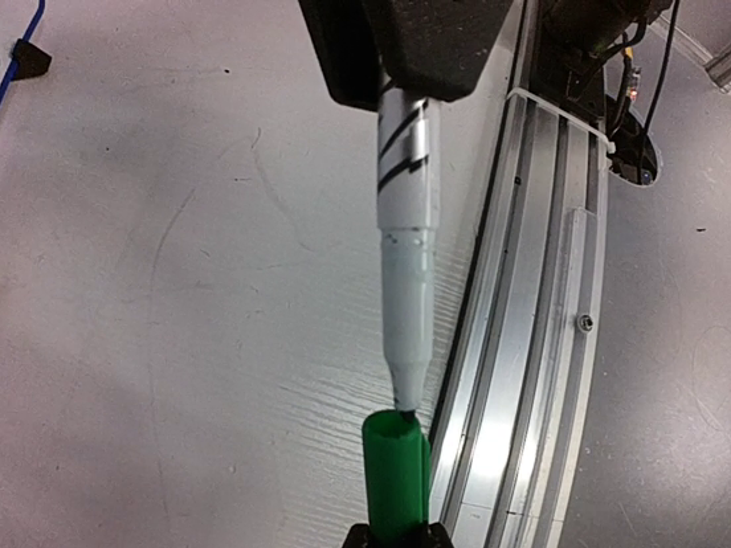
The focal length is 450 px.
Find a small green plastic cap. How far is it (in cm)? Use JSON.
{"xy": [396, 450], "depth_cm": 7.6}
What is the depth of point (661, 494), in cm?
26.3
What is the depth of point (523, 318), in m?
0.261
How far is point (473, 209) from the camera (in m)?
0.284
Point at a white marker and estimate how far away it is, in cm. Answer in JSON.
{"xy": [408, 125], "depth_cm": 6.3}
